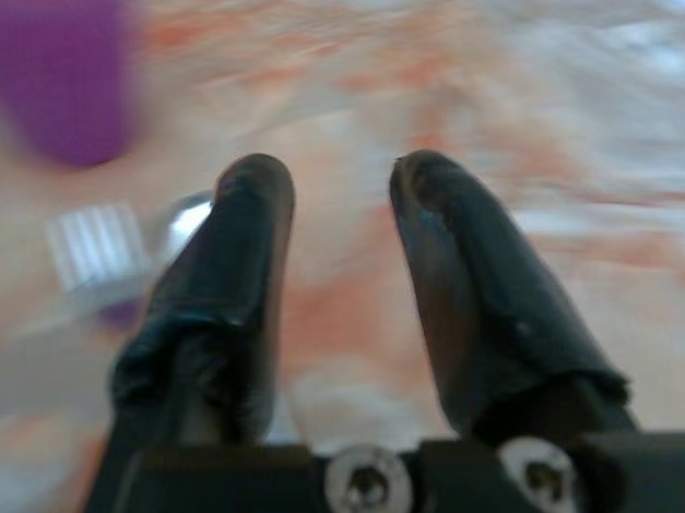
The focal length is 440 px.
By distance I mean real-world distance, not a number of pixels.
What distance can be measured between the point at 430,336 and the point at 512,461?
29mm

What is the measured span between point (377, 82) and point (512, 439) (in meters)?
0.341

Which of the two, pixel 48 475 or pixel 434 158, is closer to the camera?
pixel 434 158

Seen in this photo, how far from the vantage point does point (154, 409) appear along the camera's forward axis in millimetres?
66

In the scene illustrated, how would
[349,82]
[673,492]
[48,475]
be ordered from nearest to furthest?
1. [673,492]
2. [48,475]
3. [349,82]

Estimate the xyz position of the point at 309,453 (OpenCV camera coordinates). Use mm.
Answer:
(-5, 29, 64)

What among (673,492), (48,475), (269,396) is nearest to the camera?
(673,492)

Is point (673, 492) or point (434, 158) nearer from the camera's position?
point (673, 492)

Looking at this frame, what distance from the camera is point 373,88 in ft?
1.177

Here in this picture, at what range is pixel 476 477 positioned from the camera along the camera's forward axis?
6.1 cm

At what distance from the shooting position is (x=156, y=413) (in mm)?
66

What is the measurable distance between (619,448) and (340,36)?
423 mm

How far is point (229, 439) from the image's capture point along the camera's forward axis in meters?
0.073

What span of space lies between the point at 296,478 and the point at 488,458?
0.027m

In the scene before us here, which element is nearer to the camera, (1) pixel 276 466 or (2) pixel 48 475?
(1) pixel 276 466

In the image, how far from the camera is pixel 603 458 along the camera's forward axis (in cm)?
6.2

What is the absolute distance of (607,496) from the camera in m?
0.060

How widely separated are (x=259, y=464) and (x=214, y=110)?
0.284 meters

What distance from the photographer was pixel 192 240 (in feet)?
0.247

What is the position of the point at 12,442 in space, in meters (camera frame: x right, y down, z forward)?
(-0.114, 0.064, 0.152)

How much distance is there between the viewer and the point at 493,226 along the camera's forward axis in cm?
7.1

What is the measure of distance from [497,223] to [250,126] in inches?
10.12

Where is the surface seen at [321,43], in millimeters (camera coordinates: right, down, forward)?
(-19, -192, 396)
